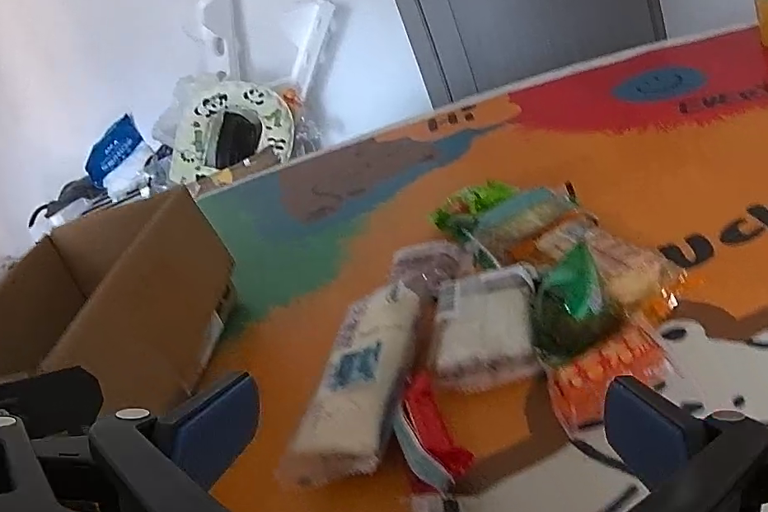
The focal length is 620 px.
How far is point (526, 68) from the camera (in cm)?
206.3
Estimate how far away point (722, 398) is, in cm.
23.9
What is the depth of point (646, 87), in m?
0.556
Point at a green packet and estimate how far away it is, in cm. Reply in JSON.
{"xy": [573, 309], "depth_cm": 27.0}
